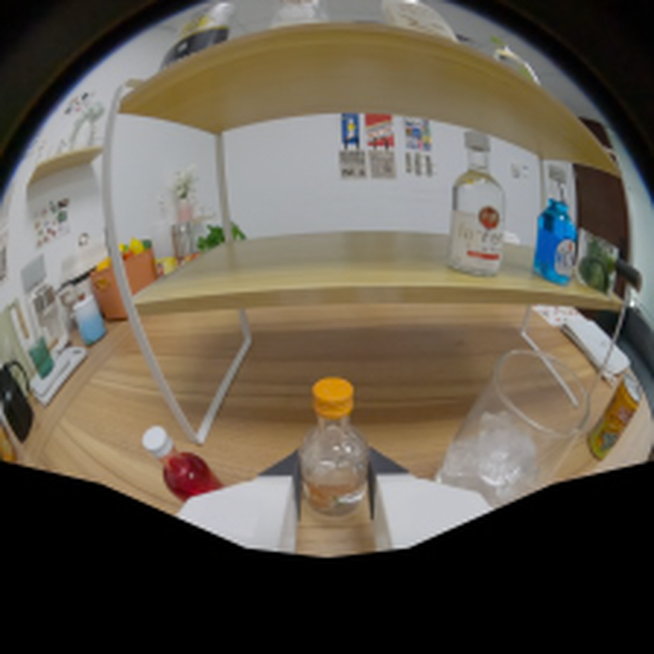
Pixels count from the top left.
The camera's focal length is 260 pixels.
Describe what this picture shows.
A wide-angle view of a gripper at a wooden table with several bottles, a large clear glass and a two-level shelf unit.
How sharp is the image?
It is rather soft and low in resolution, so small print is hard to read.
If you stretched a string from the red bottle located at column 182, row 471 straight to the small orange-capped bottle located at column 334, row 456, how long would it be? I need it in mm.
102 mm.
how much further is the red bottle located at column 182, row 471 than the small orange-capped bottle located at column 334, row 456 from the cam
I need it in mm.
20 mm.
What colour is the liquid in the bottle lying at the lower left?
Red
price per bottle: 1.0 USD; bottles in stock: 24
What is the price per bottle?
1.0 USD
